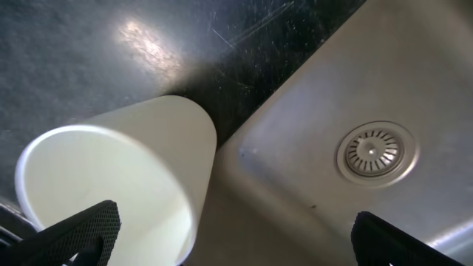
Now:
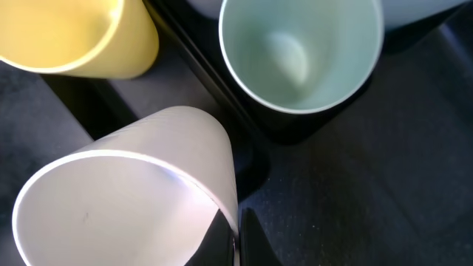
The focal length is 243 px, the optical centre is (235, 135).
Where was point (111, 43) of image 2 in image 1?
out of view
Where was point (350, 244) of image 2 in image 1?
out of view
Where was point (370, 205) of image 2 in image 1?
out of view
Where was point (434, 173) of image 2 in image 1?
out of view
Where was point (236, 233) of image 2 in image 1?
on the gripper
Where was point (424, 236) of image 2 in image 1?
out of view
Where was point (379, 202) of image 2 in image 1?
out of view
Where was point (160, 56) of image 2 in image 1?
out of view
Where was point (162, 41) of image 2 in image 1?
out of view
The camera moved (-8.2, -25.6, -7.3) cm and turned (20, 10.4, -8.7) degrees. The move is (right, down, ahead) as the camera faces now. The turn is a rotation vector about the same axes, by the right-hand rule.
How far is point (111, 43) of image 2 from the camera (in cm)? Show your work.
In image 1: out of view, so can't triangulate
Estimated depth: about 11.1 cm
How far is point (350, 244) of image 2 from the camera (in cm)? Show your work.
In image 1: out of view, so can't triangulate
Estimated depth: about 21.4 cm
